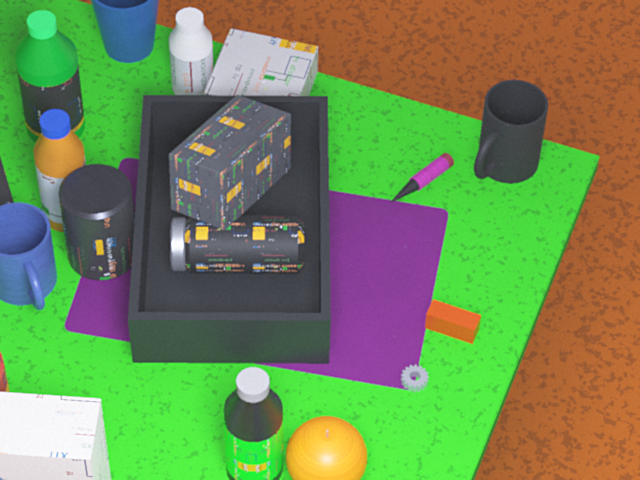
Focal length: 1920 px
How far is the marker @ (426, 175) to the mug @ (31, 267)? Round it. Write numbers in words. forty-five centimetres
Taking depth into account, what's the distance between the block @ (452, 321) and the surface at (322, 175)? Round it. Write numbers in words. twenty-one centimetres
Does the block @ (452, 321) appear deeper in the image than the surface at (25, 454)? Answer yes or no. yes
